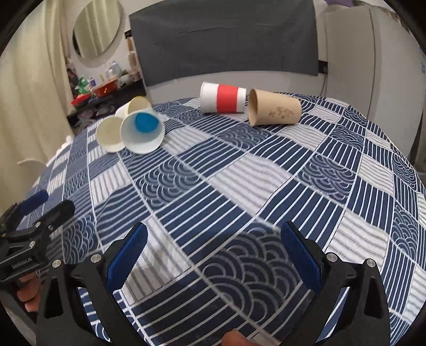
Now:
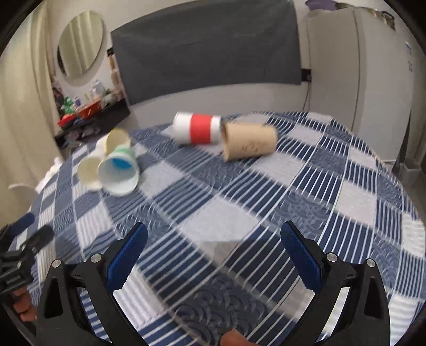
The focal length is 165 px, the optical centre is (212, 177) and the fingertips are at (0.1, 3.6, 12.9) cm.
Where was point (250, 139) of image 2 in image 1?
[278, 106]
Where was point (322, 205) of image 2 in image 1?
[346, 169]
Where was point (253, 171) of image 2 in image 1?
[280, 136]
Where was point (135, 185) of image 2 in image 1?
[158, 144]
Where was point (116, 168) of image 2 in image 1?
[139, 129]
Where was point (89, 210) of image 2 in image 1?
[105, 170]
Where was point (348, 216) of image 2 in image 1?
[371, 182]
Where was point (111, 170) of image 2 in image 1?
[134, 129]
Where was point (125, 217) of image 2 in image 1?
[147, 173]
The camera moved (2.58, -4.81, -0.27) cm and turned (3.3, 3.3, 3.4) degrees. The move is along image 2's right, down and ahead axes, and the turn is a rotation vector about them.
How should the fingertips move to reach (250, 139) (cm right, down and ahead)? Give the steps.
Match in image 1: (278, 106)
Lens distortion: too large to triangulate
Depth ≈ 24.9 cm
Right of the camera ≈ 6.0 cm
Down from the camera ≈ -5.9 cm
Offset = (right, down, depth) − fingertips = (6.0, -5.9, 24.9) − (0.1, 3.6, 12.9) = (5.9, -9.5, 12.0) cm
Between the fingers? no
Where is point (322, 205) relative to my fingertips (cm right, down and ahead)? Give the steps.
Match in image 1: (346, 169)
Lens distortion: too large to triangulate
Depth ≈ 18.4 cm
Right of the camera ≈ 14.9 cm
Down from the camera ≈ 3.9 cm
Offset = (right, down, depth) − fingertips = (14.9, 3.9, 18.4) − (0.1, 3.6, 12.9) = (14.8, 0.3, 5.5) cm
Between the fingers? no
